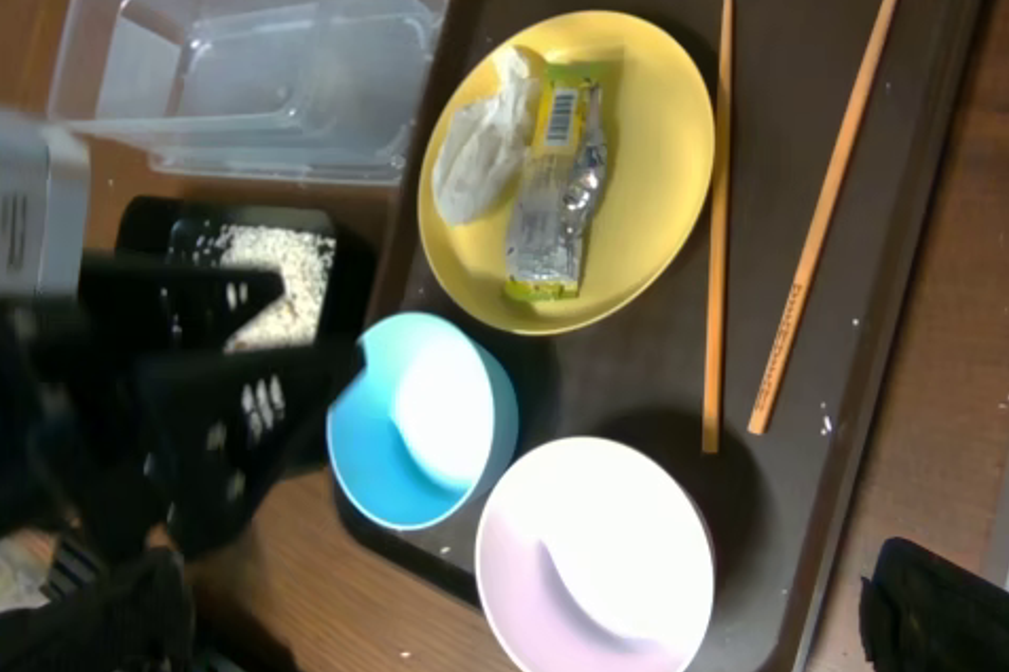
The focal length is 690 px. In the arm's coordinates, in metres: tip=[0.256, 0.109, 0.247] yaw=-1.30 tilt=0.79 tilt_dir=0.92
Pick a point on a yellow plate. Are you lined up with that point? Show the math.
Yellow plate: at (656, 113)
Where the gripper would land if it went straight down: (810, 513)
Error right in the image ≈ -0.061 m
Error up in the image ≈ 0.206 m
Image right, in the arm's axes = (cos(yaw), sin(yaw)) = (cos(-1.30), sin(-1.30)) = (0.267, -0.964)
Image up, in the arm's axes = (-sin(yaw), cos(yaw)) = (0.964, 0.267)
Move = error right × image right + error up × image up = -0.061 × (0.267, -0.964) + 0.206 × (0.964, 0.267) = (0.182, 0.114) m
New position = tip + move = (0.256, 0.109) + (0.182, 0.114) = (0.438, 0.223) m
Distance to move = √(0.182² + 0.114²) = 0.215 m
Lined up (within 0.02 m)? 0.215 ≥ 0.02, so no
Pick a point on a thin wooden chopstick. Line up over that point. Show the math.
Thin wooden chopstick: at (764, 402)
Where the gripper would land if it went straight down: (810, 513)
Error right in the image ≈ -0.017 m
Error up in the image ≈ 0.050 m
Image right, in the arm's axes = (cos(yaw), sin(yaw)) = (cos(-1.30), sin(-1.30)) = (0.267, -0.964)
Image up, in the arm's axes = (-sin(yaw), cos(yaw)) = (0.964, 0.267)
Move = error right × image right + error up × image up = -0.017 × (0.267, -0.964) + 0.050 × (0.964, 0.267) = (0.044, 0.030) m
New position = tip + move = (0.256, 0.109) + (0.044, 0.030) = (0.300, 0.139) m
Distance to move = √(0.044² + 0.030²) = 0.053 m
Lined up already (within 0.02 m)? 0.053 ≥ 0.02, so no
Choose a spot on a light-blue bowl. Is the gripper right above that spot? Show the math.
Light-blue bowl: at (422, 421)
Where the gripper would land if it went straight down: (810, 513)
Error right in the image ≈ -0.222 m
Error up in the image ≈ 0.049 m
Image right, in the arm's axes = (cos(yaw), sin(yaw)) = (cos(-1.30), sin(-1.30)) = (0.267, -0.964)
Image up, in the arm's axes = (-sin(yaw), cos(yaw)) = (0.964, 0.267)
Move = error right × image right + error up × image up = -0.222 × (0.267, -0.964) + 0.049 × (0.964, 0.267) = (-0.012, 0.227) m
New position = tip + move = (0.256, 0.109) + (-0.012, 0.227) = (0.244, 0.336) m
Distance to move = √((-0.012)² + 0.227²) = 0.227 m
Lined up (within 0.02 m)? 0.227 ≥ 0.02, so no
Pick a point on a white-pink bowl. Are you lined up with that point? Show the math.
White-pink bowl: at (595, 565)
Where the gripper would land if it went straight down: (810, 513)
Error right in the image ≈ -0.104 m
Error up in the image ≈ -0.028 m
Image right, in the arm's axes = (cos(yaw), sin(yaw)) = (cos(-1.30), sin(-1.30)) = (0.267, -0.964)
Image up, in the arm's axes = (-sin(yaw), cos(yaw)) = (0.964, 0.267)
Move = error right × image right + error up × image up = -0.104 × (0.267, -0.964) + (-0.028) × (0.964, 0.267) = (-0.055, 0.093) m
New position = tip + move = (0.256, 0.109) + (-0.055, 0.093) = (0.201, 0.202) m
Distance to move = √((-0.055)² + 0.093²) = 0.108 m
Lined up (within 0.02 m)? 0.108 ≥ 0.02, so no
